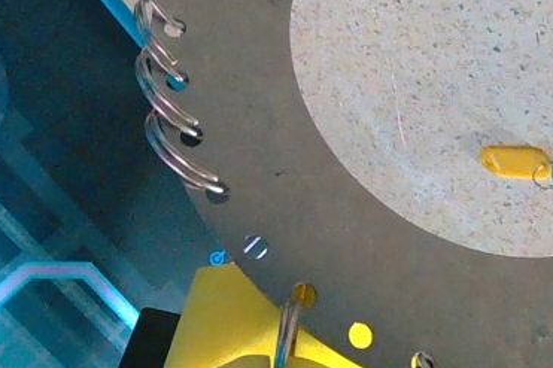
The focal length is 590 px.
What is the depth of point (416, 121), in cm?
39.0
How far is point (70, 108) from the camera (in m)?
0.66
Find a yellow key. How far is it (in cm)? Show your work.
Location: (507, 161)
Endpoints: (480, 160), (550, 164)
Apparent span = sqrt((550 - 480)^2 + (164 - 160)^2) = 70 px
True span ≈ 4.4 cm
Distance = focal length * true span / apparent span = 590 * 4.4 / 70 = 37.1 cm
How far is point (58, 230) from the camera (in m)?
0.64
